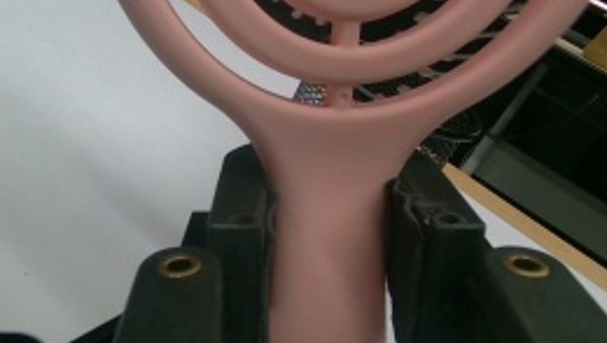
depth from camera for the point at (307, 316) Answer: 3.4 inches
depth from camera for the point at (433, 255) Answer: 2.9 inches
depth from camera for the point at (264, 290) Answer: 3.0 inches
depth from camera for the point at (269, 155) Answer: 3.4 inches
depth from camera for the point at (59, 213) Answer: 8.4 inches
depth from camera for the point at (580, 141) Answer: 61.5 inches
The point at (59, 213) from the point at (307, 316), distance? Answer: 6.5 inches
